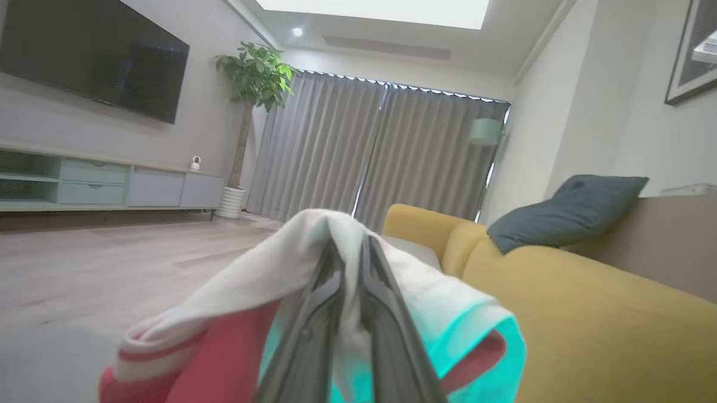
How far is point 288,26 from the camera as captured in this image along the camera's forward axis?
3.617 meters

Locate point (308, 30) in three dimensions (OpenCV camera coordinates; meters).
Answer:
(-0.600, -2.038, 3.621)

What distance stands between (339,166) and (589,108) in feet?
9.014

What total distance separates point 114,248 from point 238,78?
2172mm

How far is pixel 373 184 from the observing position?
3813 millimetres

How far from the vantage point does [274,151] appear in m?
4.083

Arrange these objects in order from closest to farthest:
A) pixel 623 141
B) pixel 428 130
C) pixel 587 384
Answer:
1. pixel 587 384
2. pixel 623 141
3. pixel 428 130

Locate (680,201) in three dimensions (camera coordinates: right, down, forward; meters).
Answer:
(0.765, -0.001, 0.692)

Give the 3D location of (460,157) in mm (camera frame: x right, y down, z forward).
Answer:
(1210, -525, 3609)

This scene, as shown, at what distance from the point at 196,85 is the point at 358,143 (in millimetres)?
1897

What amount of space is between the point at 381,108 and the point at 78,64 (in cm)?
289.3

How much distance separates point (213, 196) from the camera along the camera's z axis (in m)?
3.029

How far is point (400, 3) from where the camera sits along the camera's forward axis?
2713 millimetres

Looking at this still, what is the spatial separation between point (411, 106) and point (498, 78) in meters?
1.015

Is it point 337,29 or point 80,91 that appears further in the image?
point 337,29

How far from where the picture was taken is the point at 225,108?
10.854 feet

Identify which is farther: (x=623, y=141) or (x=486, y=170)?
(x=486, y=170)

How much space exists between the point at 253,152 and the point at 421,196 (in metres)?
2.276

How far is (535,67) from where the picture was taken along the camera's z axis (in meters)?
2.741

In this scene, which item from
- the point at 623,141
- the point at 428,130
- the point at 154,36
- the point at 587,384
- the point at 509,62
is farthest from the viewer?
the point at 428,130

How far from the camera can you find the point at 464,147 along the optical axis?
360.1 cm

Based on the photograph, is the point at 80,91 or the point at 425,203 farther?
the point at 425,203

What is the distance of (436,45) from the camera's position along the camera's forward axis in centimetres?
328.2
